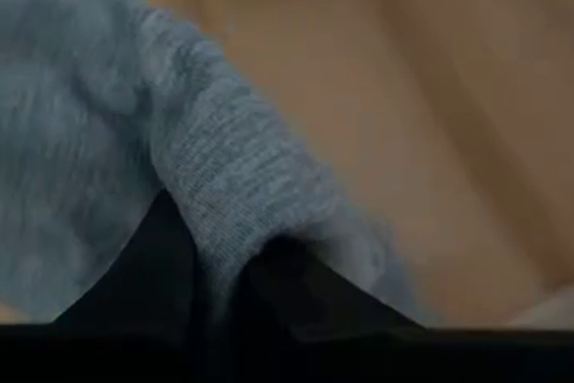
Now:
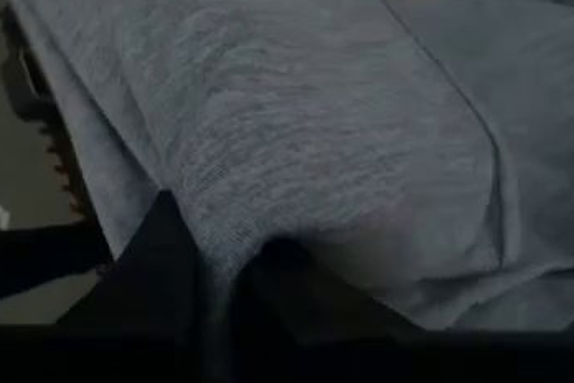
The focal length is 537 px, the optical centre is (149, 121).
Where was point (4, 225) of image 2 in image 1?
out of view
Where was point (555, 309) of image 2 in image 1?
out of view
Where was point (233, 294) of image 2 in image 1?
on the gripper
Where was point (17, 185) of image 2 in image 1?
out of view
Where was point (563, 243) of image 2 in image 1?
out of view
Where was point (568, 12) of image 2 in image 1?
hidden
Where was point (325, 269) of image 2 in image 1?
on the gripper
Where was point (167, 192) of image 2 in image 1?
on the gripper
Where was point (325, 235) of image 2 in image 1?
on the gripper
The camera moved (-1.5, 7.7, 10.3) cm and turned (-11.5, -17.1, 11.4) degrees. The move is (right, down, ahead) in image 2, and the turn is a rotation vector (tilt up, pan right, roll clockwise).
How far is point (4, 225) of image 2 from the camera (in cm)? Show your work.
Match in image 1: out of view, so can't triangulate
Depth by eye ≈ 160.5 cm
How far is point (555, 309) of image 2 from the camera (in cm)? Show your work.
Match in image 1: out of view, so can't triangulate
Depth by eye ≈ 19.8 cm
